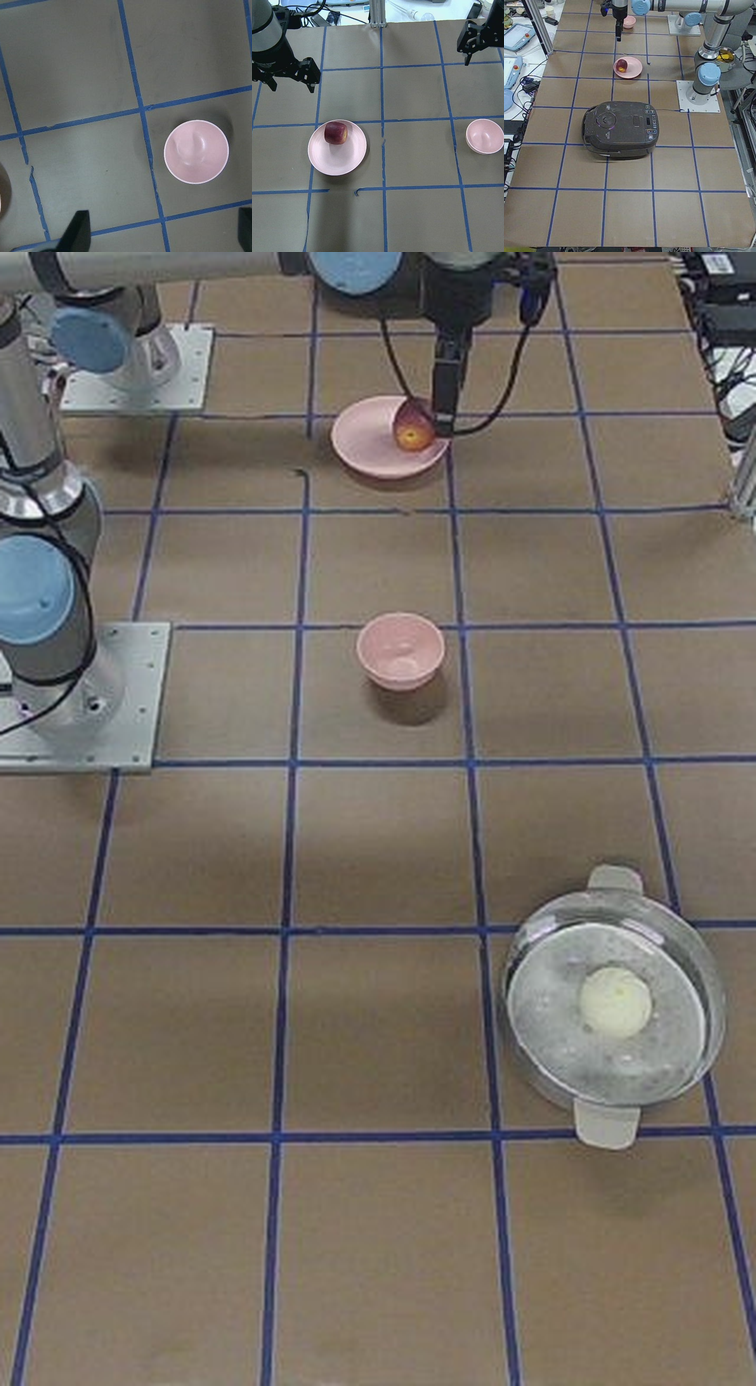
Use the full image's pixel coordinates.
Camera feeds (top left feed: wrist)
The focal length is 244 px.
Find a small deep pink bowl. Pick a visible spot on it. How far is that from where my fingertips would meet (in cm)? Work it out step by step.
Where the fingertips would meet: pixel (162, 214), depth: about 16.0 cm
Small deep pink bowl: pixel (196, 151), depth: about 49.2 cm
Ahead = object depth - fingertip depth = 49.2 - 16.0 = 33.2 cm
Right of the fingertips: about 9.3 cm
Down from the fingertips: about -0.8 cm
Distance = sqrt(ahead^2 + right^2 + down^2) = sqrt(33.2^2 + 9.3^2 + (-0.8)^2) = 34.5 cm
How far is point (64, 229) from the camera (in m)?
0.508
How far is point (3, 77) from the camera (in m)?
0.458
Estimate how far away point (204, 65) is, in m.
0.472
